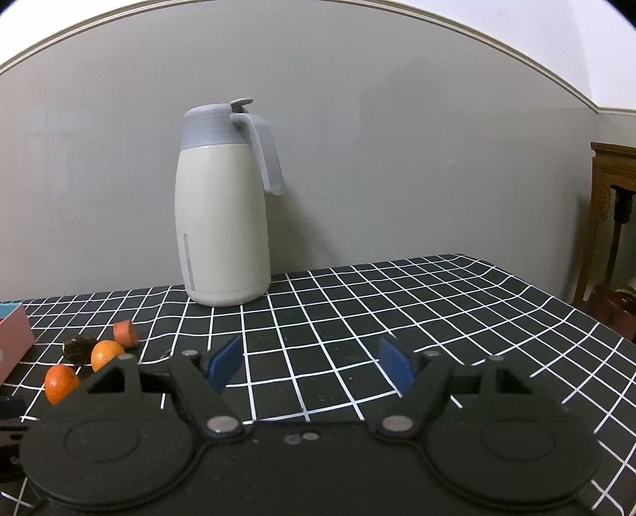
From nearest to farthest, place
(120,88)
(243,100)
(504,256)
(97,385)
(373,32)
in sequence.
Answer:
(97,385) < (243,100) < (120,88) < (373,32) < (504,256)

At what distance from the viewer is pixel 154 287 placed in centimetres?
44.1

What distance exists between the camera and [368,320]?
13.20 inches

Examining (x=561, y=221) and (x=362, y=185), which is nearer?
(x=362, y=185)

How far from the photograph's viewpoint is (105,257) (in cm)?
43.9

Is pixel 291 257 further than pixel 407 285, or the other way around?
pixel 291 257

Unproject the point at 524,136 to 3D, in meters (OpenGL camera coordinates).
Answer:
(0.546, 0.336, -0.552)

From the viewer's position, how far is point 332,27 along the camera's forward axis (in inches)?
15.92

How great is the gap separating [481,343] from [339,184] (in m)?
0.35

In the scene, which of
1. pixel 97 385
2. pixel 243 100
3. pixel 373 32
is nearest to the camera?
pixel 97 385

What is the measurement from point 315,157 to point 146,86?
327 millimetres

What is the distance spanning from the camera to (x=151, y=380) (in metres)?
0.08

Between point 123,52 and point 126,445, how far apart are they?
0.59 m

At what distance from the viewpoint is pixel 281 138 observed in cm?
45.3

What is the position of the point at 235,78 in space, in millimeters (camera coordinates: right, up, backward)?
(-126, 315, -406)

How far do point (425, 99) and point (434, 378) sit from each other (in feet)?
1.89

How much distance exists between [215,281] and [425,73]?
21.45 inches

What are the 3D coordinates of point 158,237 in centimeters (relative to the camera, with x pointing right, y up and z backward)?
(-25.9, 5.2, -45.4)

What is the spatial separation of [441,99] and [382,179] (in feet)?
0.75

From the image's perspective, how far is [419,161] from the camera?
514 mm

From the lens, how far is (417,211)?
0.54m

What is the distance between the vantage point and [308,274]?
48.7 cm

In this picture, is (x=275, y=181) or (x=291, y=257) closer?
(x=275, y=181)
